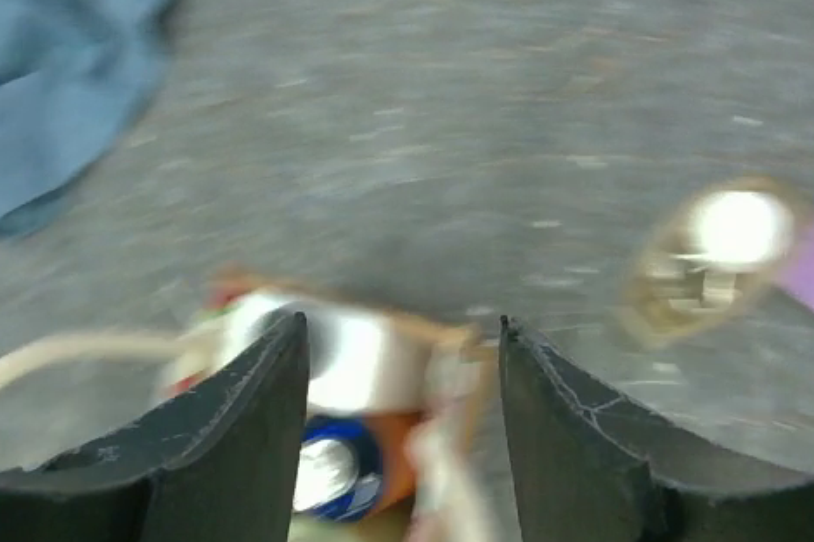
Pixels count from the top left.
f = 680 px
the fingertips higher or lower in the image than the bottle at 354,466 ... higher
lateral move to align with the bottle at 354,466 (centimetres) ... 2.5 to the left
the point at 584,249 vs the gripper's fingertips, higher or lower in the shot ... higher
